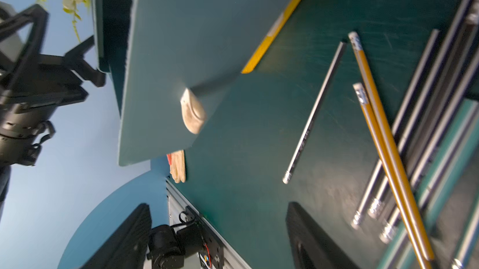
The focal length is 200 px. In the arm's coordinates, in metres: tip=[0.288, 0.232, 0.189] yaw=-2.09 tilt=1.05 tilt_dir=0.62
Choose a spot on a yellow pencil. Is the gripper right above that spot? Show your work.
Yellow pencil: pixel (426, 268)
Where the gripper would land: (375, 158)
Gap right in the picture ≈ 0.040 m
Gap up in the picture ≈ -0.076 m
Picture right, in the arm's axes = (cos(yaw), sin(yaw)) = (cos(-2.09), sin(-2.09)) = (-0.496, -0.868)
Picture up, in the arm's axes = (-sin(yaw), cos(yaw)) = (0.868, -0.496)
Move = gap right · picture right + gap up · picture up = 0.040 · (-0.496, -0.868) + (-0.076) · (0.868, -0.496) = (-0.086, 0.003) m
Target = tip + move = (0.288, 0.232) + (-0.086, 0.003) = (0.202, 0.235) m
Distance to move = √((-0.086)² + 0.003²) = 0.086 m
Lined up (within 0.02 m)? 0.086 ≥ 0.02, so no
